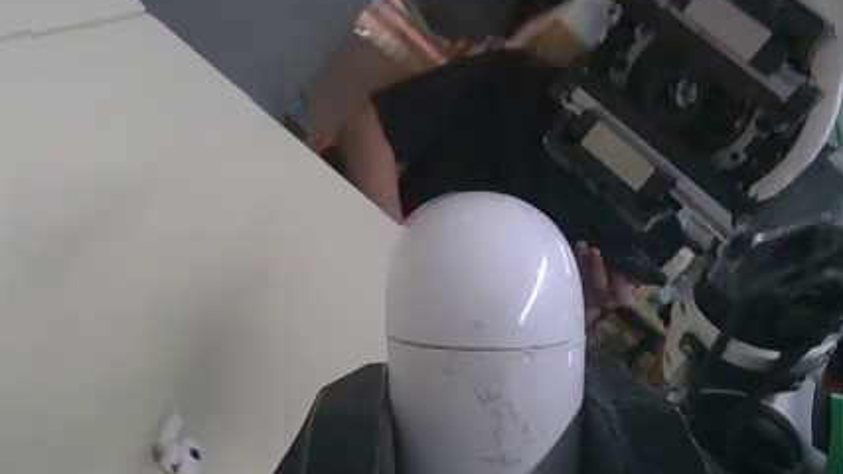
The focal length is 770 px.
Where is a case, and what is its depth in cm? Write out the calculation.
Position in the image: (484, 382)
Endpoints: (391, 397), (581, 397)
Size in pixels = 581 − 391 = 190 px
Actual size ≈ 2.0 cm
Depth = focal length × actual size / size in pixels = 770 × 2.0 / 190 = 8.1 cm
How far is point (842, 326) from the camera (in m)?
0.267
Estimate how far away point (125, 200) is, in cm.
37.4
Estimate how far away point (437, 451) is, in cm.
7.7
